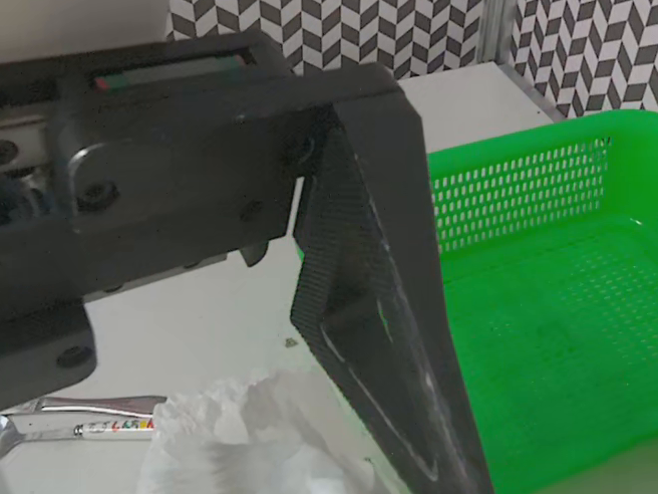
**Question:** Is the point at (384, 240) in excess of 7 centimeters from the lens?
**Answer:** Yes.

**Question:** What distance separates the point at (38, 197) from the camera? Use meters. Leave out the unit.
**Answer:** 0.135

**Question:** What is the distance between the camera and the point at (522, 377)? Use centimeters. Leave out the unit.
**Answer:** 52.8

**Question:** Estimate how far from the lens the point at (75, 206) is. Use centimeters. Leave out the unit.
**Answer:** 12.4

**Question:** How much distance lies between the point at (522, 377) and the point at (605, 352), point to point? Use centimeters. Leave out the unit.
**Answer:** 7.4

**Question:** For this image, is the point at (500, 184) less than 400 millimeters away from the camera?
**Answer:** No.

